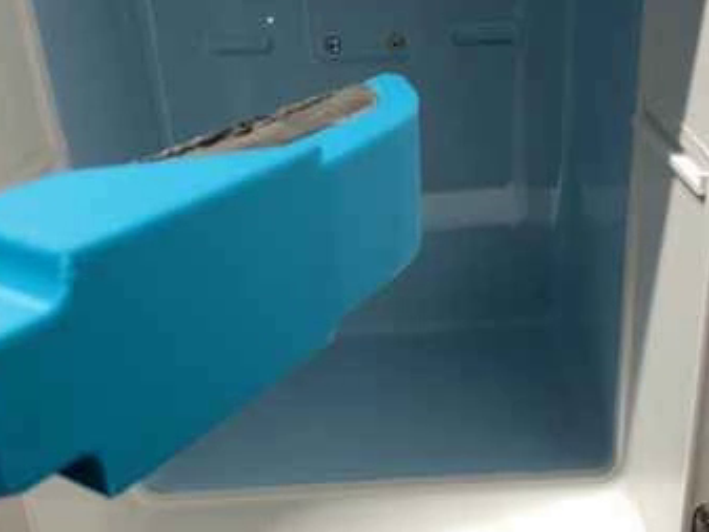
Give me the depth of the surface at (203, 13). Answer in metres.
The depth is 0.428 m.

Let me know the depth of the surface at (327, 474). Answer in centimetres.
Roughly 39.7 cm.

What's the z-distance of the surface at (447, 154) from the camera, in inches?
The depth is 18.0 in.

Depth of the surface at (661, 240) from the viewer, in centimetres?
Estimated at 30.0 cm.

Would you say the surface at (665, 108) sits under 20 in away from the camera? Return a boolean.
true

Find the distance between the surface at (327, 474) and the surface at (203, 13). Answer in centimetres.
Roughly 21.5 cm in a straight line.

